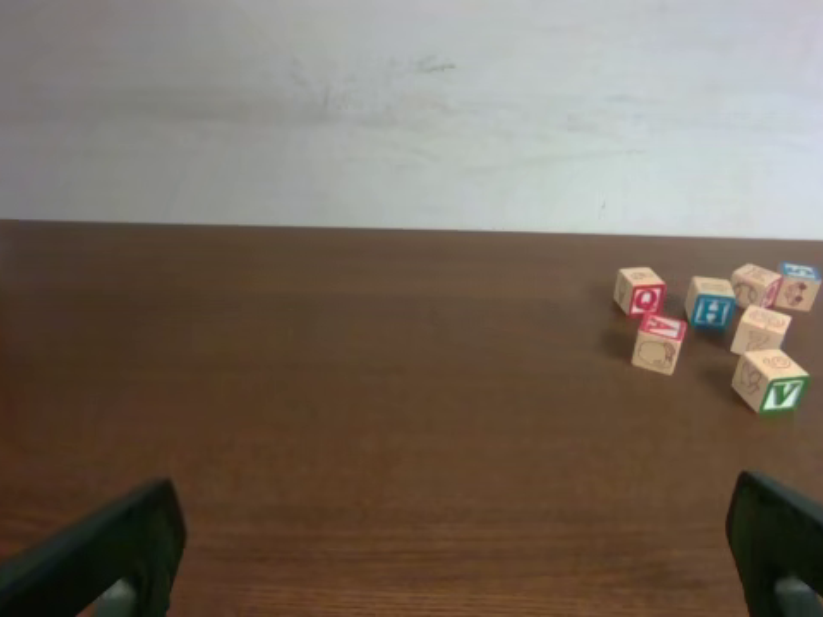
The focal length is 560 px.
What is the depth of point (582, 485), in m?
0.314
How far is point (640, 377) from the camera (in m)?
0.401
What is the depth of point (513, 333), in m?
0.448
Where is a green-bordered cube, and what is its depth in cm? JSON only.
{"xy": [772, 379], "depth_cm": 35.4}
